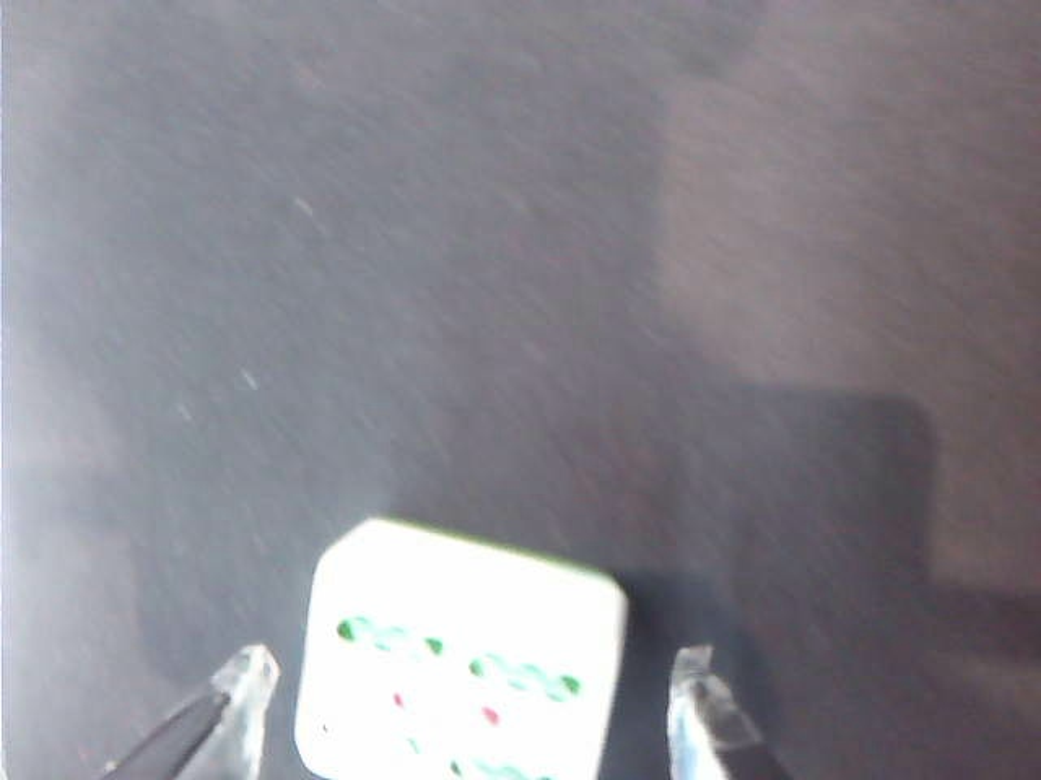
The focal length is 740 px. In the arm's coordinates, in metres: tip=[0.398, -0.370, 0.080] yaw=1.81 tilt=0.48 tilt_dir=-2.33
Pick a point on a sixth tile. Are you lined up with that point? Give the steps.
Sixth tile: at (462, 658)
Where the gripper would land: (494, 645)
Gap right in the picture ≈ -0.005 m
Gap up in the picture ≈ -0.003 m
Picture right, in the arm's axes = (cos(yaw), sin(yaw)) = (cos(1.81), sin(1.81)) = (-0.237, 0.972)
Picture up, in the arm's axes = (-sin(yaw), cos(yaw)) = (-0.972, -0.237)
Move = gap right × picture right + gap up × picture up = -0.005 × (-0.237, 0.972) + (-0.003) × (-0.972, -0.237) = (0.004, -0.004) m
Goal = tip + move = (0.398, -0.370) + (0.004, -0.004) = (0.402, -0.374) m
Distance to move = √(0.004² + (-0.004)²) = 0.006 m
Lined up (within 0.02 m)? 0.006 < 0.02, so yes
